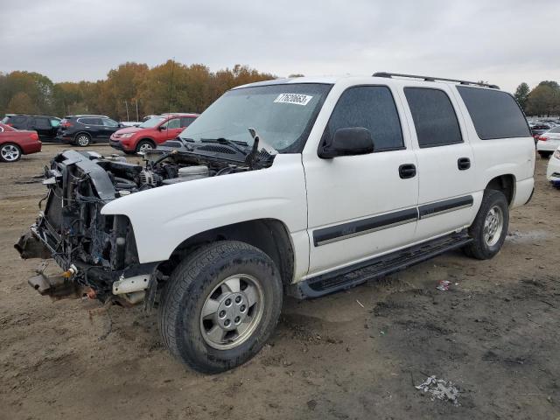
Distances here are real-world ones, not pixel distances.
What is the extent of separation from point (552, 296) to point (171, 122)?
1435cm

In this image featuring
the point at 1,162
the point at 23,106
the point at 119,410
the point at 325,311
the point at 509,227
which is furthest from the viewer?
the point at 23,106

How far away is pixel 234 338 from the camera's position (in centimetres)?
301

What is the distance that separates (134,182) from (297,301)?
5.85 feet

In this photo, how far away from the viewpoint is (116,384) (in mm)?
2842

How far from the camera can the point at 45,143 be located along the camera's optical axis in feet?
78.4

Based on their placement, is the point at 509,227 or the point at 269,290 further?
the point at 509,227

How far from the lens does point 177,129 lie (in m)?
15.8

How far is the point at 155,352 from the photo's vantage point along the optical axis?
321 cm

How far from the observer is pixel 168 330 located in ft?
8.77

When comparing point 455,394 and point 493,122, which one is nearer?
point 455,394

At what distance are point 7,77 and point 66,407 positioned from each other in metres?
78.5

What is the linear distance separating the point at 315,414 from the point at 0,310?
286 centimetres

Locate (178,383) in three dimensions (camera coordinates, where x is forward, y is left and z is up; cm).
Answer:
(286, 65, -110)

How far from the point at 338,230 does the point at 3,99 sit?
70.7 metres

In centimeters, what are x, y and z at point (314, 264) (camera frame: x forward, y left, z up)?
(331, -25, -40)

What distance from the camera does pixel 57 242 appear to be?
3.24 metres

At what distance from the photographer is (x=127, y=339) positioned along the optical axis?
11.1 ft

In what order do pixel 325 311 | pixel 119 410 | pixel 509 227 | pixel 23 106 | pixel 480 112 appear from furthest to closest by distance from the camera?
pixel 23 106
pixel 509 227
pixel 480 112
pixel 325 311
pixel 119 410

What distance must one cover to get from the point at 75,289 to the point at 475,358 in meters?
2.76

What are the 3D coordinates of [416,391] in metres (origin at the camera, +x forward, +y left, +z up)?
(2.77, -0.84, -1.12)

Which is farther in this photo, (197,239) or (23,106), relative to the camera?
(23,106)

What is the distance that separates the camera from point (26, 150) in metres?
15.2
